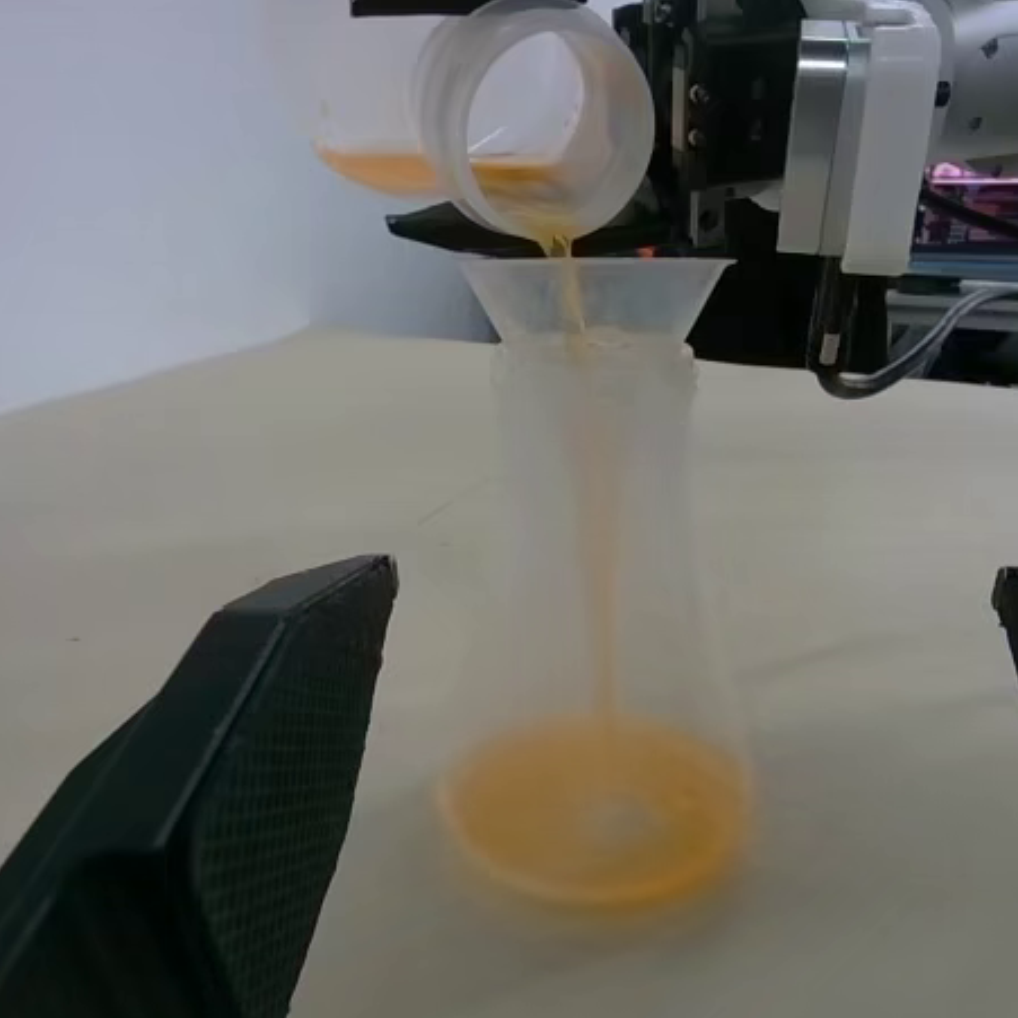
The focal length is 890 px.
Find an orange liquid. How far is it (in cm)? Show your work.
Location: (581, 825)
Endpoints: (443, 812), (746, 812)
Span in the image = 746 − 443 = 303 px
Real span ≈ 8.8 cm
Distance from the camera = focal length × real span / span in the image = 890 × 8.8 / 303 = 25.8 cm
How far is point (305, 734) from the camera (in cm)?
7.4
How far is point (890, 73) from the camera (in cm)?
17.6
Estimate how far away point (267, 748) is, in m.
0.067
